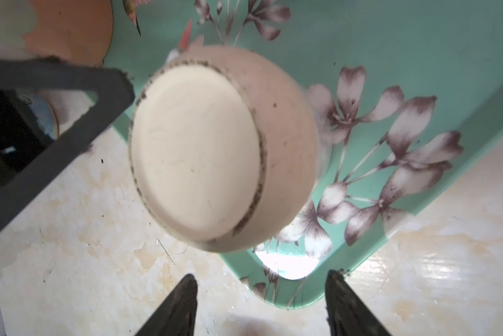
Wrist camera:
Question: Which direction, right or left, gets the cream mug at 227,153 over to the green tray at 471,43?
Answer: right

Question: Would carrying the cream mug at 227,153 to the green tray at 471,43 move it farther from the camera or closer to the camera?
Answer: farther

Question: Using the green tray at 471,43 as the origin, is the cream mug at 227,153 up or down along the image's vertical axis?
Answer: down

